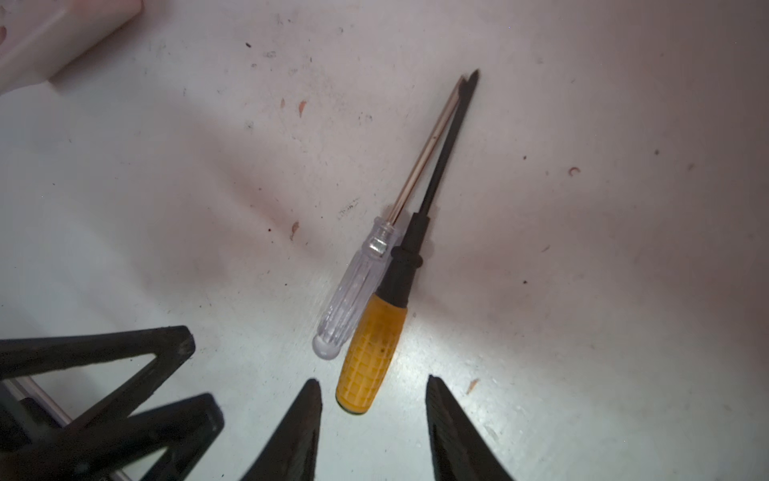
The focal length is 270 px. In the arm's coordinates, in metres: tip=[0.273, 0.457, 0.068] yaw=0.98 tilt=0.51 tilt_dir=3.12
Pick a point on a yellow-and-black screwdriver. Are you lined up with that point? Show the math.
Yellow-and-black screwdriver: pixel (377, 333)
Going straight down, the gripper lands at: (387, 350)
Error right in the image ~ -0.004 m
Error up in the image ~ 0.008 m
Image right, in the arm's axes = (cos(yaw), sin(yaw)) = (cos(0.98), sin(0.98)) = (0.557, 0.830)
Image up, in the arm's axes = (-sin(yaw), cos(yaw)) = (-0.830, 0.557)
Move = error right * image right + error up * image up = -0.004 * (0.557, 0.830) + 0.008 * (-0.830, 0.557) = (-0.009, 0.001) m
New position = tip + move = (0.273, 0.457) + (-0.009, 0.001) = (0.264, 0.458) m
Distance to move = sqrt((-0.009)**2 + 0.001**2) = 0.009 m
Lined up (within 0.02 m)? 0.009 < 0.02, so yes
